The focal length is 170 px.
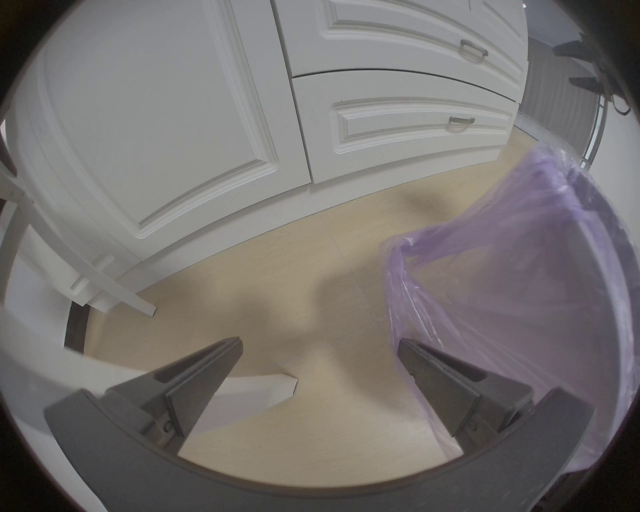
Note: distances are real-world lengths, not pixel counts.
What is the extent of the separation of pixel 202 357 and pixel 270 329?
0.207m

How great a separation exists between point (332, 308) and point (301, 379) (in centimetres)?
11.5

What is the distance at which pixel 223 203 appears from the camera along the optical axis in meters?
0.270

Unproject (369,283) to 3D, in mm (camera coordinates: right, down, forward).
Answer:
(82, 44, 277)

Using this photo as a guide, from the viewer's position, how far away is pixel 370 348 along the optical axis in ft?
0.724

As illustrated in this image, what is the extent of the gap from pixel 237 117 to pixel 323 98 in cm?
12.5

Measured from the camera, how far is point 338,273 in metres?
0.296

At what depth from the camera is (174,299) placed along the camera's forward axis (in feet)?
1.027

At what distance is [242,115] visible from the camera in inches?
7.11

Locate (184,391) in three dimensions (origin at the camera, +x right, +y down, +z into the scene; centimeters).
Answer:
(-5.1, 5.0, 4.3)

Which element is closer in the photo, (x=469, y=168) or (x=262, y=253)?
(x=262, y=253)

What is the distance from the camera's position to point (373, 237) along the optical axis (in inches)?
12.90

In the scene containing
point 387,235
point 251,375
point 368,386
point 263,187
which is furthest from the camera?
point 387,235

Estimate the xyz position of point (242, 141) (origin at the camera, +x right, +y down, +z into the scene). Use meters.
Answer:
(-0.112, -0.167, 0.209)

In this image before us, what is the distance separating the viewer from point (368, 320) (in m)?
0.245

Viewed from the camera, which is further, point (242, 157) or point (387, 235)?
point (387, 235)

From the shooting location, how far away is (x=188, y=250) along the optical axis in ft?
1.047

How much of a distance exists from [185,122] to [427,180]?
535 mm

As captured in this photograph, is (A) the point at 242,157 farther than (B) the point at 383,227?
No

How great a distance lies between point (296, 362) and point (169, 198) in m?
0.327

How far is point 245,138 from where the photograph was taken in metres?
0.208

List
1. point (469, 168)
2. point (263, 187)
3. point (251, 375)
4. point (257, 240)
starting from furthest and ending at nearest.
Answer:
point (469, 168)
point (257, 240)
point (263, 187)
point (251, 375)

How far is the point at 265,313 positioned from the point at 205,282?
0.549ft
